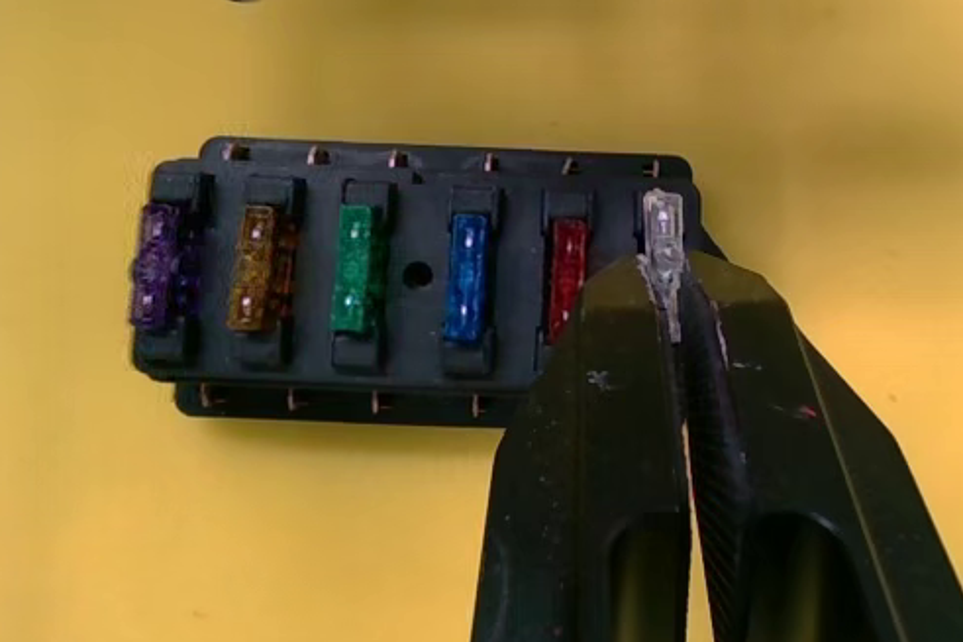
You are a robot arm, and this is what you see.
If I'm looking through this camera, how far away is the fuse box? 4.8 inches
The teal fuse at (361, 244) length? 0.8 inches
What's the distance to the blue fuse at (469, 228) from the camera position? 4.8 inches
